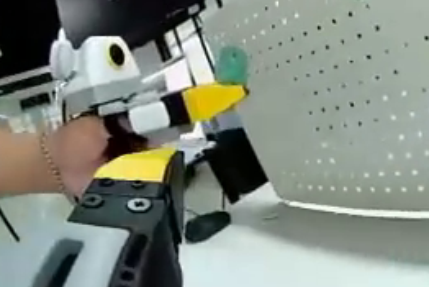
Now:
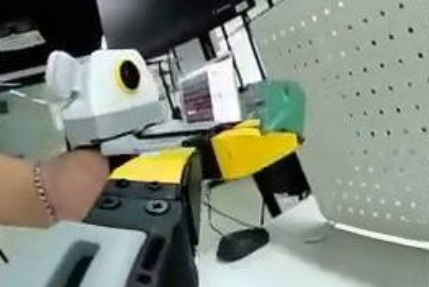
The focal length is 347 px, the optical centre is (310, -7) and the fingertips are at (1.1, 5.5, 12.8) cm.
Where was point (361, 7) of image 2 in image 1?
[303, 4]
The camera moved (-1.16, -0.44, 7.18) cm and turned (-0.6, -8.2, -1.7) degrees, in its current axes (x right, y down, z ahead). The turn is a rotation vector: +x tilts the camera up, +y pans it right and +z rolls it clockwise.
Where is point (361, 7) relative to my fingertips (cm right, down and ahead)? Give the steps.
Match in image 1: (303, 4)
Lens distortion: small
Without the rotation = (303, 4) rotated by (0.6, 8.2, 1.7) degrees = (353, 1)
Disparity in x = 353 - 361 = -8 px, too small to triangulate
Estimated depth ~ 36.7 cm
Right of the camera = (x - centre x) * depth / focal length = (361 - 310) * 36.7 / 347 = 5.4 cm
Down from the camera = (y - centre y) * depth / focal length = (7 - (-7)) * 36.7 / 347 = 1.5 cm
From the fingertips = (right, down, depth) - fingertips = (5.4, 1.5, 36.7) - (1.1, 5.5, 12.8) = (4.3, -4.0, 23.9) cm
Is that point where the fingertips would close? no
